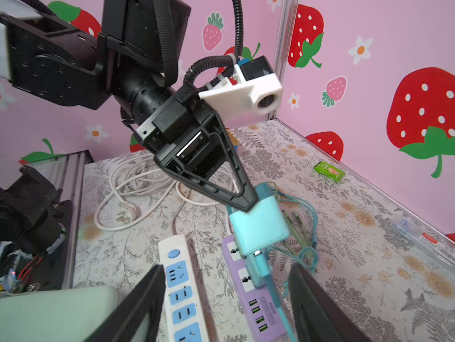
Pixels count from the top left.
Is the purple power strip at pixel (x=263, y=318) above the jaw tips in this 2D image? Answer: No.
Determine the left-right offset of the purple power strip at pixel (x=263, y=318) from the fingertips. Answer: Close to 5.5 cm to the right.
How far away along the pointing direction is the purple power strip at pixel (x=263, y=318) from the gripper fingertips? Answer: I'd say 9.2 cm.
